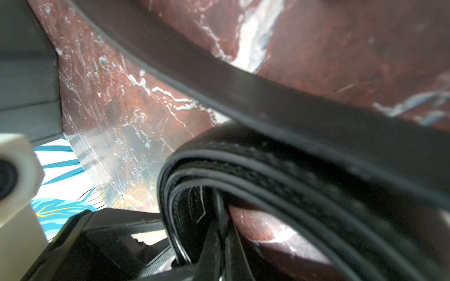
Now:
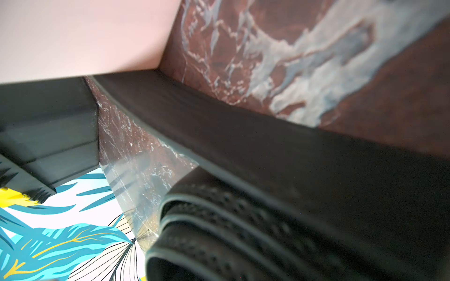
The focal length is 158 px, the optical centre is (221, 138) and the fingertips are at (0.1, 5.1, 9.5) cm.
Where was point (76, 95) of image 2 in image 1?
[28, 36]
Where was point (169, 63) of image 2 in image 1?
out of view
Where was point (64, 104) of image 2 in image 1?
[11, 44]
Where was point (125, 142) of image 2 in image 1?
[92, 94]
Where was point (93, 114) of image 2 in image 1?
[52, 64]
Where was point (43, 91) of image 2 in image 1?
out of view
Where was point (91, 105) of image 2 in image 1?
[49, 51]
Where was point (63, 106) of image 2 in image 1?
[11, 47]
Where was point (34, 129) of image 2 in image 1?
out of view
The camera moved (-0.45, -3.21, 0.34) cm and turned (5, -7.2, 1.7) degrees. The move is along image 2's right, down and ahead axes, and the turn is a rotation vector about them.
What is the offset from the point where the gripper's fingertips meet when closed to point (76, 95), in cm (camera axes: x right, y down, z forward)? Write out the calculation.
Match in image 1: (28, 36)
Lens distortion: small, but non-square pixels can throw off triangulation
Depth: about 21.8 cm
Right of the camera: about -20.1 cm
Down from the camera: about -5.5 cm
From the fingertips = (right, down, depth) - fingertips = (-20.1, -5.5, 21.8) - (0.1, 5.1, 9.5) = (-20.2, -10.6, 12.3) cm
Between the fingers? no
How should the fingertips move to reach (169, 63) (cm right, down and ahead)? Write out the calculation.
Match in image 1: out of view, so can't triangulate
Depth: about 8.9 cm
Right of the camera: about -2.9 cm
Down from the camera: about -3.9 cm
From the fingertips = (right, down, depth) - fingertips = (-2.9, -3.9, 8.9) - (0.1, 5.1, 9.5) = (-3.0, -9.0, -0.6) cm
Between the fingers? no
